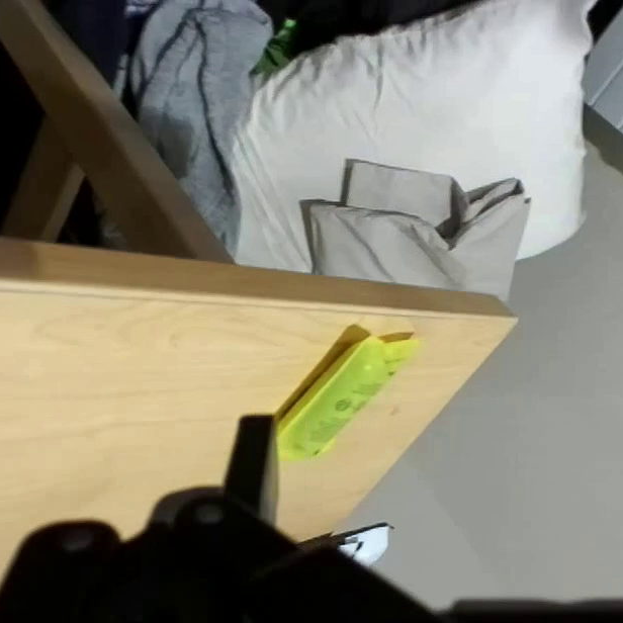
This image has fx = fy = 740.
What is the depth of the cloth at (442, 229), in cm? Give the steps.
Real span ≈ 31.5 cm
Opposite edges: (307, 212), (520, 240)
Span in pixels = √((520 - 307)² + (240 - 212)²) = 215 px
Depth = focal length × real span / span in pixels = 740 × 31.5 / 215 = 108.4 cm
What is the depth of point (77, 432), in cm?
31.3
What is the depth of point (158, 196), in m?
0.67
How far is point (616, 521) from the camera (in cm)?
148.1
